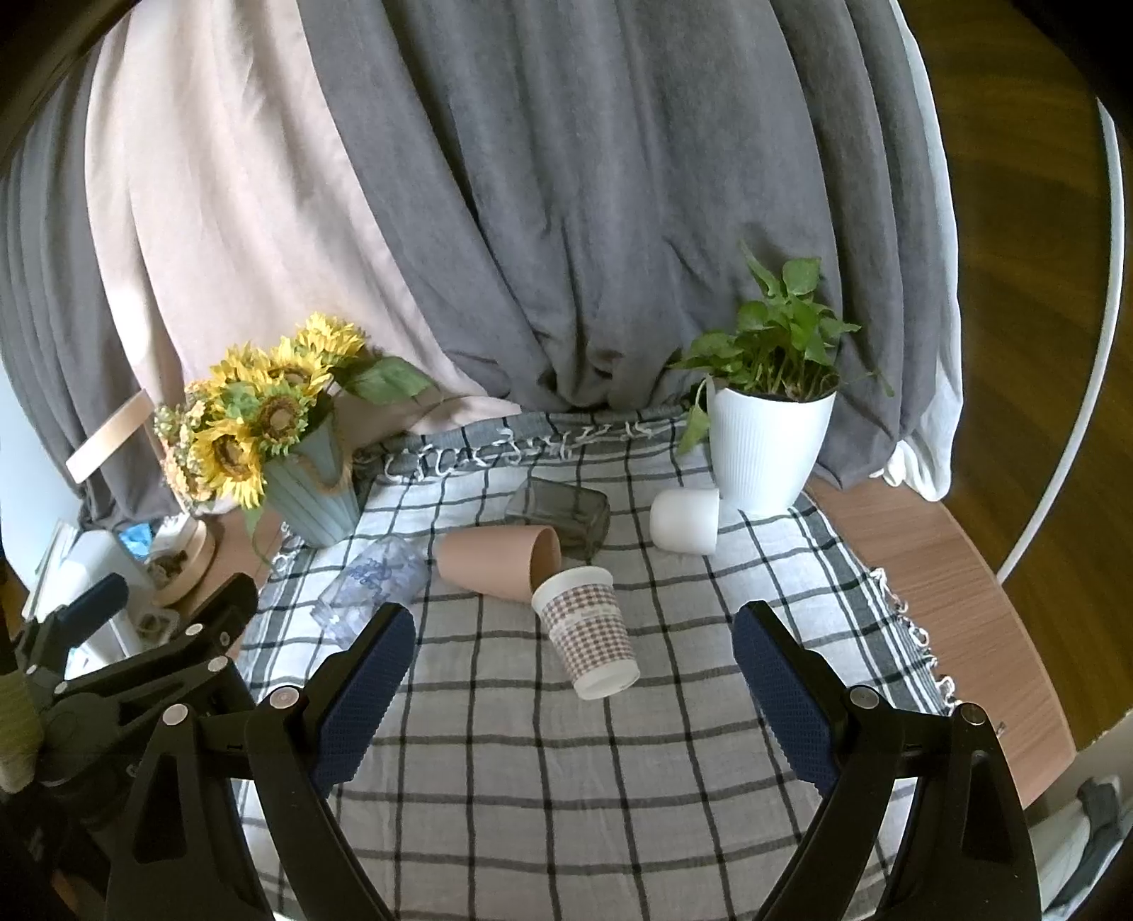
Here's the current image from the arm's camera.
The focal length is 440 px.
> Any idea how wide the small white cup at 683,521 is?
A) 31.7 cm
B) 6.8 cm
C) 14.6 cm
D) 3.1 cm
B
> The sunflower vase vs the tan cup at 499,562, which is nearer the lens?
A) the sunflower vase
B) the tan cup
B
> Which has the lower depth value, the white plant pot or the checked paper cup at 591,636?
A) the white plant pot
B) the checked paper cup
B
